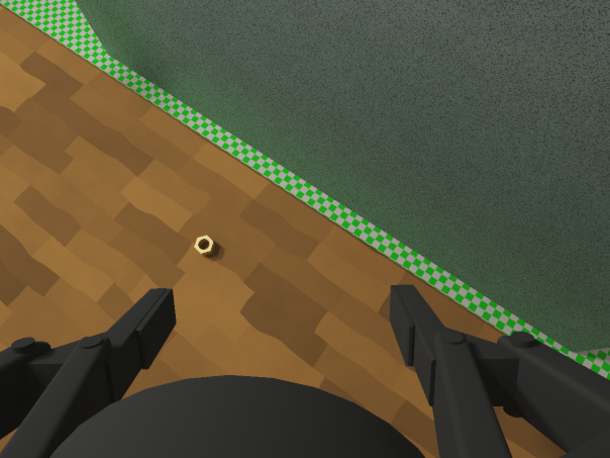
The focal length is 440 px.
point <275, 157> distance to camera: 1.03 m
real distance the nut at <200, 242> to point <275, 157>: 0.79 m
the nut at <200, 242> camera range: 0.25 m
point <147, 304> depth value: 0.12 m
